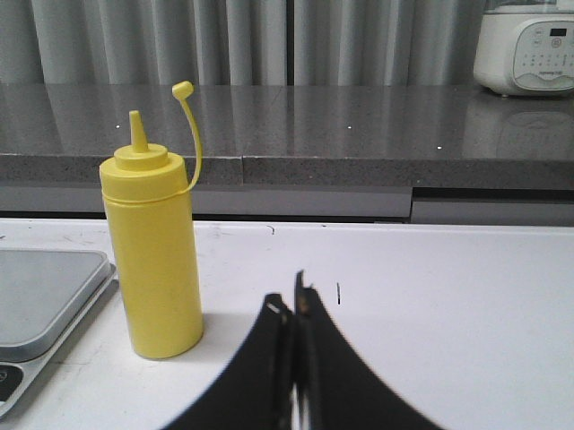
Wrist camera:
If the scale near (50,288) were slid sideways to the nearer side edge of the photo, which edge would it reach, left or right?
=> left
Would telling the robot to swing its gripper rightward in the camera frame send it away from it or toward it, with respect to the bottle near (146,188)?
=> away from it
